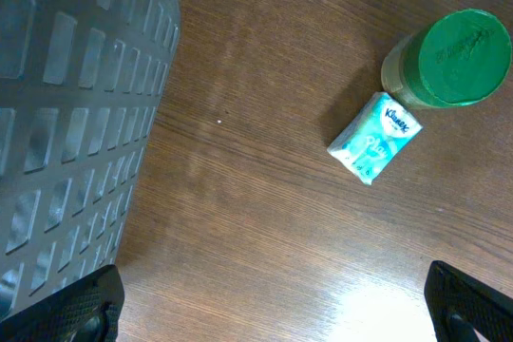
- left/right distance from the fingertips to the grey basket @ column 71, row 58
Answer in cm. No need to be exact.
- The lateral move that lines the hand up with the grey basket @ column 71, row 58 is 8 centimeters to the left.
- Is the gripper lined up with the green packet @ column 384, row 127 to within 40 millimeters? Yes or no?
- no
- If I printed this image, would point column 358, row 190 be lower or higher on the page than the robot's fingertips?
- In the image, point column 358, row 190 appears higher than the robot's fingertips.
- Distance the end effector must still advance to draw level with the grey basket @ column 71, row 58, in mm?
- The axial distance from the jaws to the grey basket @ column 71, row 58 is 57 millimeters.
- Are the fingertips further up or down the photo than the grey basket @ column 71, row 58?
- The fingertips are further down in the photo.
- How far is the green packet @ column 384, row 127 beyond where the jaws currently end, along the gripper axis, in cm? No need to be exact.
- The green packet @ column 384, row 127 lies ahead of the gripper tips, along the gripper axis, by 20 centimeters.
